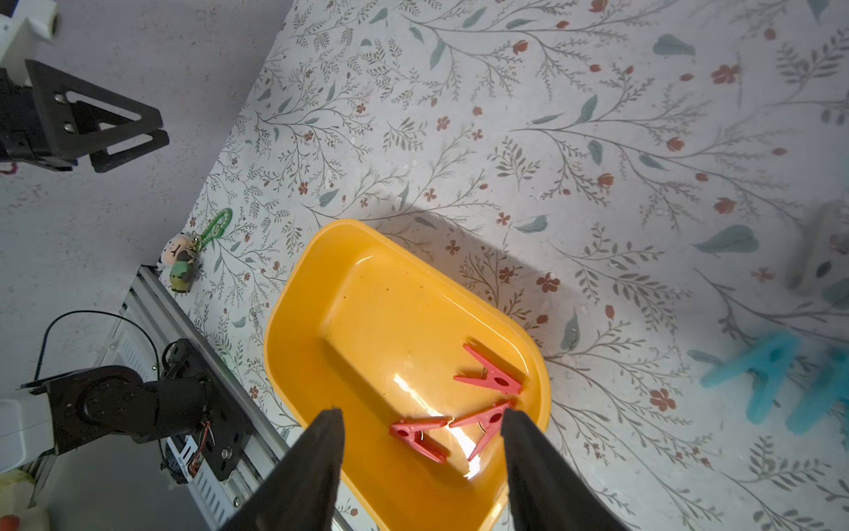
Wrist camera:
Are my finger tips less than 5.3 inches off from the storage box at column 303, row 294?

no

